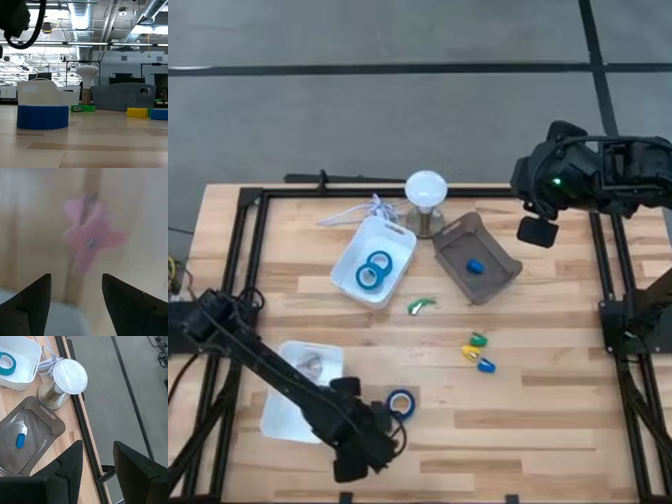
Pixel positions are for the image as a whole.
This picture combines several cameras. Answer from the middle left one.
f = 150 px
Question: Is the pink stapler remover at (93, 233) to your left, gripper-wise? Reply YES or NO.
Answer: NO

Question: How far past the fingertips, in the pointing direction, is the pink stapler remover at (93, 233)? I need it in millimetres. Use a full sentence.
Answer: Measured along the approach axis, the fingertips are short of the pink stapler remover at (93, 233) by 22 millimetres.

